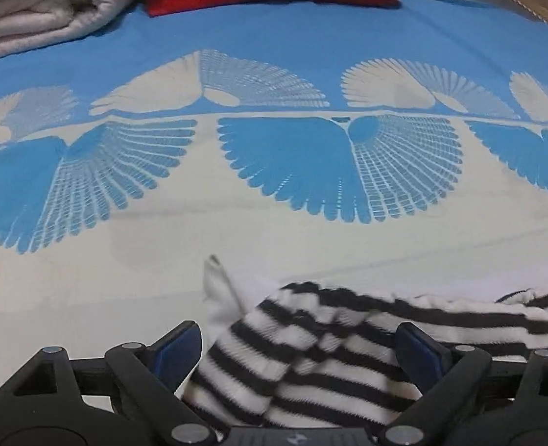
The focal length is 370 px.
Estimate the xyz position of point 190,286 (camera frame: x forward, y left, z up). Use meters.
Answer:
(0.230, 0.054, -0.041)

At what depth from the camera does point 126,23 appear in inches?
22.67

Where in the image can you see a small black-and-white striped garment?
(358,357)

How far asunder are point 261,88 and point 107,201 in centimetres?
21.7

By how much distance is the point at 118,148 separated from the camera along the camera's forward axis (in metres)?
0.320

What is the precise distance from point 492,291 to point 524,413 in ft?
0.682

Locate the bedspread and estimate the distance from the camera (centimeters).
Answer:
(112, 255), 24.4 centimeters

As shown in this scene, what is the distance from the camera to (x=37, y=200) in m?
0.277

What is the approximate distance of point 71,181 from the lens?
0.958 ft

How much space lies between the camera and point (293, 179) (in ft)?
0.981

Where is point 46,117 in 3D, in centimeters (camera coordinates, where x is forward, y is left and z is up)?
(36.4, 27.6, 12.8)

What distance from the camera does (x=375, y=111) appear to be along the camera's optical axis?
0.378 m

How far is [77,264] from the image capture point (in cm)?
23.7

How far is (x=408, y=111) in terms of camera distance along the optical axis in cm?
38.3

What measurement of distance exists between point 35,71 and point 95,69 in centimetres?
13.8

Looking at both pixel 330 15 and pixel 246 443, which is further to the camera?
pixel 330 15

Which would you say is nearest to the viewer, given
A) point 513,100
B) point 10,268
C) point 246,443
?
point 246,443

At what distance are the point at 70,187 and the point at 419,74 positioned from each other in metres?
0.457

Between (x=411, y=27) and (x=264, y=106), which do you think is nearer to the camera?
(x=264, y=106)
